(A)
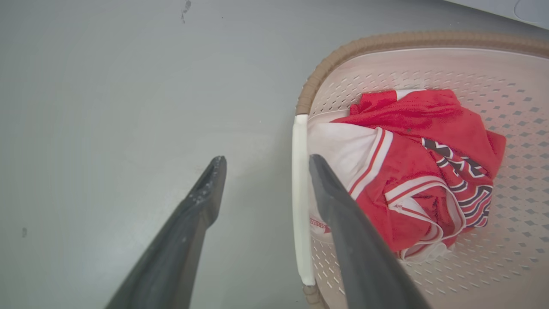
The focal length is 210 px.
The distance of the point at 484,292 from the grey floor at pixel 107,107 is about 559 millimeters.
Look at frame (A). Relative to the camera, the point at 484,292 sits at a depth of 199 millimeters.
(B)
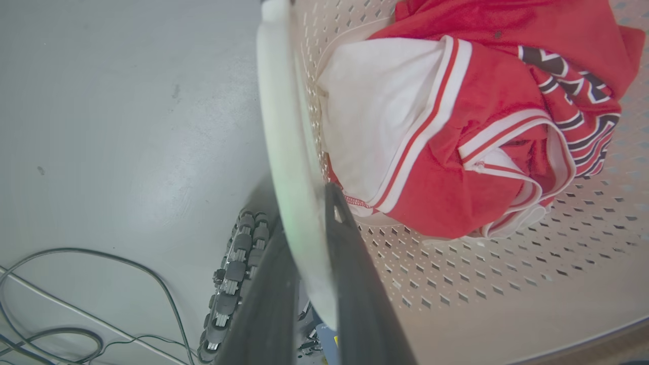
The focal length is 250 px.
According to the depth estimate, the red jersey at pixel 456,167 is 223 millimeters from the camera.
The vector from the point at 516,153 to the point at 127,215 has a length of 495 millimeters.
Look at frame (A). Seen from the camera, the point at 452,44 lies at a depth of 177 millimeters.
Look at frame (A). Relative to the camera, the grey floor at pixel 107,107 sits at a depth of 346 millimeters.
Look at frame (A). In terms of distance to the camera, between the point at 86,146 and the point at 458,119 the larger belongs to the point at 86,146.
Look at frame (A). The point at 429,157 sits 255 millimeters from the camera.
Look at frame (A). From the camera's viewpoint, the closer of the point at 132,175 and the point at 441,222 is the point at 441,222.
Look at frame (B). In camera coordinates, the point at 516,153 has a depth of 229 millimeters.
